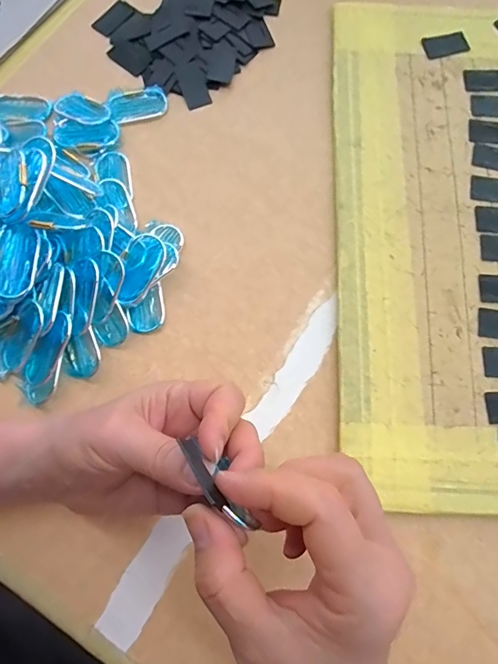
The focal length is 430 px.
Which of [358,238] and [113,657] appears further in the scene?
[358,238]

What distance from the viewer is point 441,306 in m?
0.336

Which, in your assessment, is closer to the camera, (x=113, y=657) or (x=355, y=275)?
(x=113, y=657)

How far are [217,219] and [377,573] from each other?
0.947 ft

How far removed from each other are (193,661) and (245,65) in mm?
487

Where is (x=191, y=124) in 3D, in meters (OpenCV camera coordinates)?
(-0.053, -0.193, 0.395)

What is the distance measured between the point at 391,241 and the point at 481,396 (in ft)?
0.456

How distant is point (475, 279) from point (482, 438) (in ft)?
0.410

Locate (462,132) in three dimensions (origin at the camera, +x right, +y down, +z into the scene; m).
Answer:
(0.190, -0.178, 0.378)

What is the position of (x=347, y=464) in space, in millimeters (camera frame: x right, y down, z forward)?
(43, 58, 186)

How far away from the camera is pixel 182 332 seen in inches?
13.36

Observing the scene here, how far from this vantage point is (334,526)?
0.166 meters

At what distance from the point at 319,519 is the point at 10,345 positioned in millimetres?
271

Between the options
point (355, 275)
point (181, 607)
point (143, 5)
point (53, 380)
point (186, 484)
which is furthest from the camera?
point (143, 5)

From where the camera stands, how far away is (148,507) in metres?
0.253

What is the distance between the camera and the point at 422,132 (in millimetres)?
381

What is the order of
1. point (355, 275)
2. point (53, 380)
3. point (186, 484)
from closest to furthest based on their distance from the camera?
1. point (186, 484)
2. point (53, 380)
3. point (355, 275)

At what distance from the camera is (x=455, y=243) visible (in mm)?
351

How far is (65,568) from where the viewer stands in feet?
0.929

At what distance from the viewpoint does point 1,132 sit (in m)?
0.376

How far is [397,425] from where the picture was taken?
1.018ft

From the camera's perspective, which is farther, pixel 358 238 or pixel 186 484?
pixel 358 238

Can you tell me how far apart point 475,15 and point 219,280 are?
1.196ft
